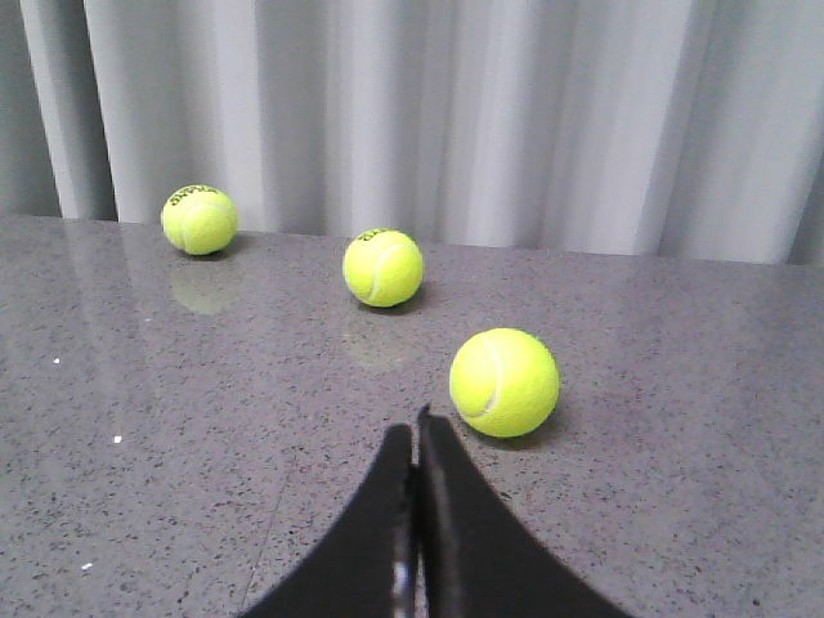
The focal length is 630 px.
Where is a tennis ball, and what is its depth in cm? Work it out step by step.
Position in the image: (505, 380)
Edge pixels: (449, 383), (559, 383)
Size in pixels = 559 − 449 = 110 px
Physical size ≈ 6.5 cm
Distance = focal length × physical size / size in pixels = 630 × 6.5 / 110 = 37.2 cm
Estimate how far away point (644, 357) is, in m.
0.488
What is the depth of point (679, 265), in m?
0.656
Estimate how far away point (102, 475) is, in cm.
35.2
